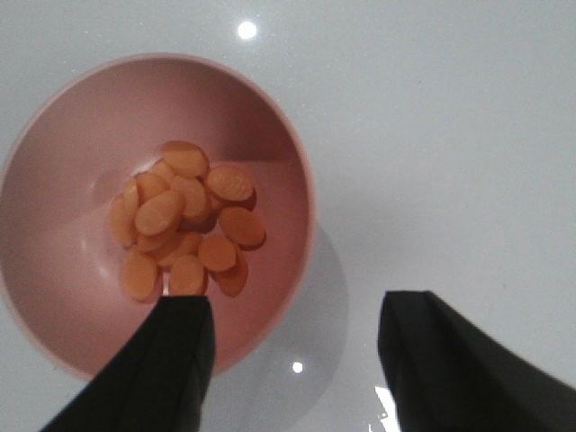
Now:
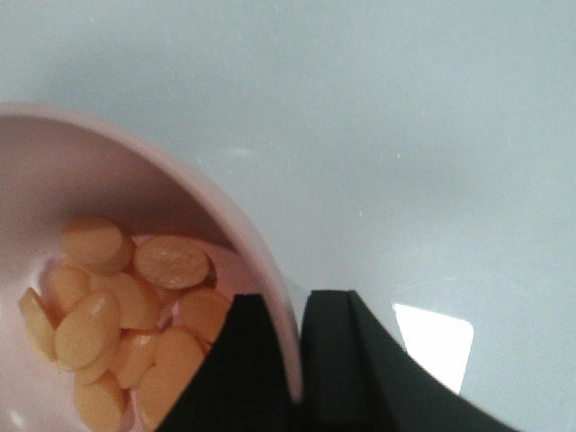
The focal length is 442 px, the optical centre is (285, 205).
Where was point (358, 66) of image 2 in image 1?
[313, 41]
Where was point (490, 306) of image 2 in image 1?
[421, 221]
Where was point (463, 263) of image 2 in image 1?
[397, 187]
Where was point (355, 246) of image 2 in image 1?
[313, 176]
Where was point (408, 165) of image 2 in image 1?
[352, 112]
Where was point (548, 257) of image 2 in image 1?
[463, 180]
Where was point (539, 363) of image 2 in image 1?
[464, 267]
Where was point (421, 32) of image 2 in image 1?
[359, 18]
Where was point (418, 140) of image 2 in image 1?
[359, 94]
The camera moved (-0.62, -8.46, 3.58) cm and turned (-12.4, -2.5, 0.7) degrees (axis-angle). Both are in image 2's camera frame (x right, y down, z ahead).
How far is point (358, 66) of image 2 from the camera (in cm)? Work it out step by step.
Match in image 1: (313, 41)
Lens distortion: small
Corrected for the turn = (313, 41) rotated by (12.4, 2.5, -0.7) degrees = (334, -81)
Disparity in y = -81 − 66 = -147 px
Pixels from centre = -81 − 205 = -286 px
Depth = (focal length × move down − pixels from centre × move ahead) / disparity = (442 × (-8.46) − (-286) × 3.58) / (-147) = (-3739.32 − (-1023.88)) / (-147) = -2715.44 / (-147) = 18.5 cm
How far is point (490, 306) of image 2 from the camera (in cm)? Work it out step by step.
Match in image 1: (421, 221)
Lens distortion: small
Corrected for the turn = (421, 221) rotated by (12.4, 2.5, -0.7) degrees = (444, 122)
Disparity in y = 122 − 306 = -184 px
Pixels from centre = 122 − 205 = -83 px
Depth = (focal length × move down − pixels from centre × move ahead) / disparity = (442 × (-8.46) − (-83) × 3.58) / (-184) = (-3739.32 − (-297.14)) / (-184) = -3442.18 / (-184) = 18.7 cm
